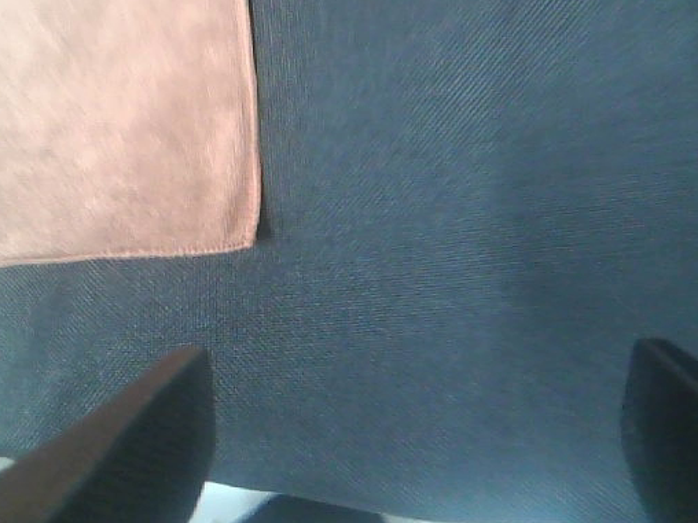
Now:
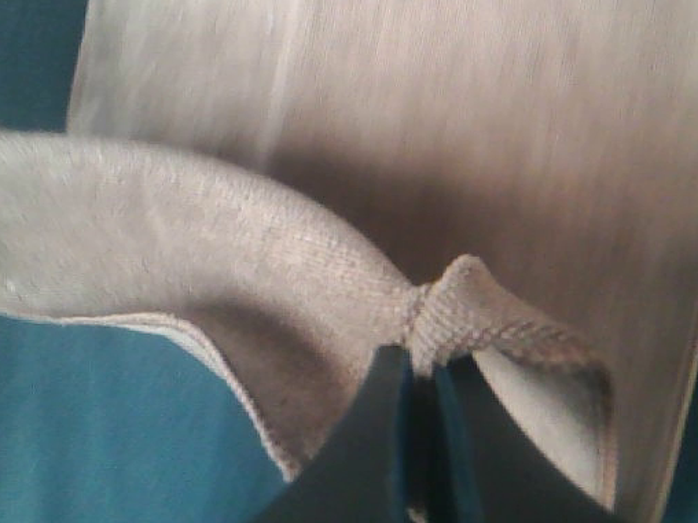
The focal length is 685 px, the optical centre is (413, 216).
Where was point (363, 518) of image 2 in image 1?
on the gripper
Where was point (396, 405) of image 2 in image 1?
on the gripper
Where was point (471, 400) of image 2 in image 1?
on the gripper
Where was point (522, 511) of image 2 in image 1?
on the gripper
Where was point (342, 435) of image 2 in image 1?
on the gripper
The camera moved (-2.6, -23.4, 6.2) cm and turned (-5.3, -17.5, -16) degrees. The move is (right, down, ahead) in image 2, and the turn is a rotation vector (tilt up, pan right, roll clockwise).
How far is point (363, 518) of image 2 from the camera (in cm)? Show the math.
Match in image 1: it moves with the camera, so can't triangulate
Estimated depth ≈ 6.9 cm
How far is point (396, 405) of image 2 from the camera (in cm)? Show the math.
Match in image 1: it moves with the camera, so can't triangulate
Estimated depth ≈ 9.3 cm
